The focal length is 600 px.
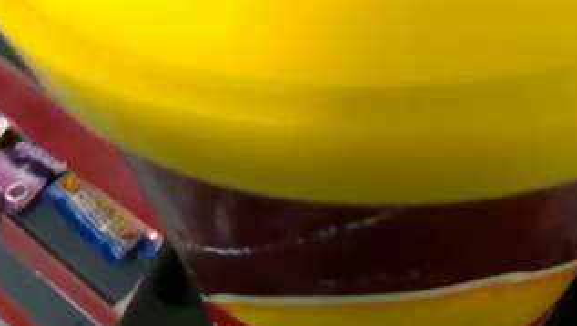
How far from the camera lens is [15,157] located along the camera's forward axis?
35.86 inches

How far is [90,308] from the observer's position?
817 mm

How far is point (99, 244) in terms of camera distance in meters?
0.824

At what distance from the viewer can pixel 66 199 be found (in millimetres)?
856

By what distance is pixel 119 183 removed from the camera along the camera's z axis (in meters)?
0.396

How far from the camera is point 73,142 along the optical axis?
40.7cm
